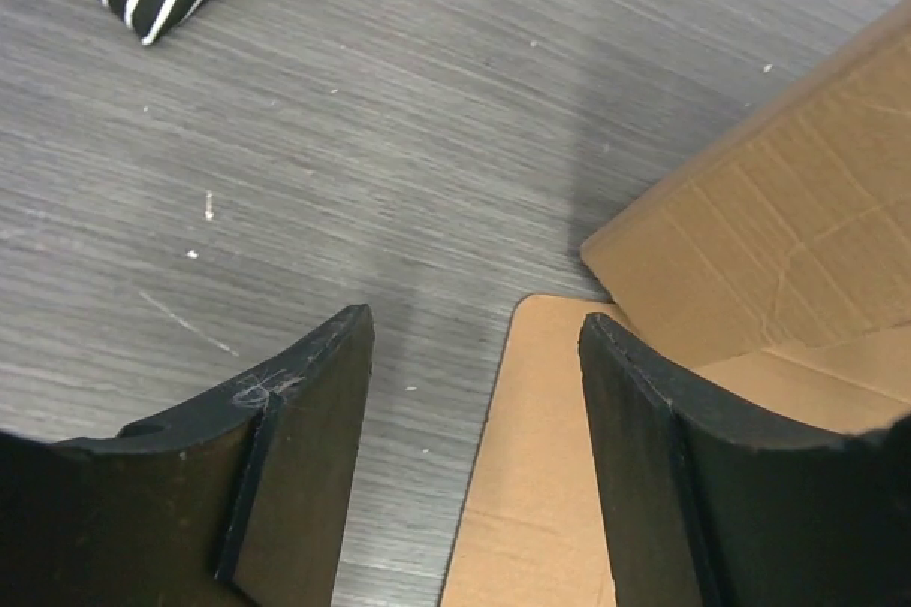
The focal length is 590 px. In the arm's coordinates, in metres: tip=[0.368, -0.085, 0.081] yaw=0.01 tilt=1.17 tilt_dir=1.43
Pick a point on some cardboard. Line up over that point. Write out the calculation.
Cardboard: at (805, 232)
Where the gripper would land: (409, 343)
Offset right in the image ~ 0.085 m
Offset up in the image ~ 0.024 m
Image right, in the arm's axes = (cos(yaw), sin(yaw)) = (cos(0.01), sin(0.01)) = (1.000, 0.010)
Image up, in the arm's axes = (-sin(yaw), cos(yaw)) = (-0.010, 1.000)
Move = offset right * image right + offset up * image up = 0.085 * (1.000, 0.010) + 0.024 * (-0.010, 1.000) = (0.085, 0.025) m
Target = tip + move = (0.368, -0.085) + (0.085, 0.025) = (0.453, -0.060) m
Length of the move = sqrt(0.085**2 + 0.025**2) = 0.089 m
Lined up before the move (within 0.02 m)? 0.089 >= 0.02, so no
